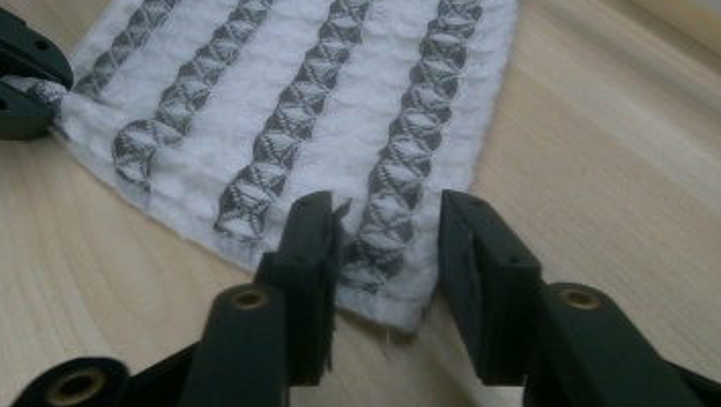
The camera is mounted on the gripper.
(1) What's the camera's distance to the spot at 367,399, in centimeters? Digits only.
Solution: 9.7
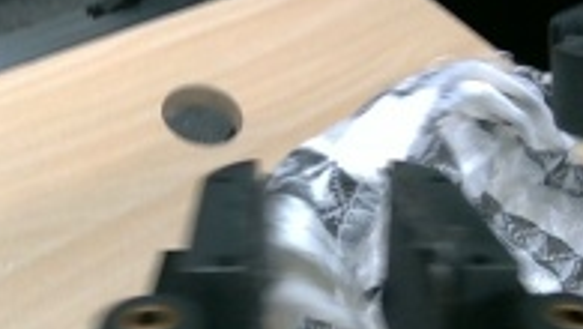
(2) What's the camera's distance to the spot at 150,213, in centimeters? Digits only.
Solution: 33.6
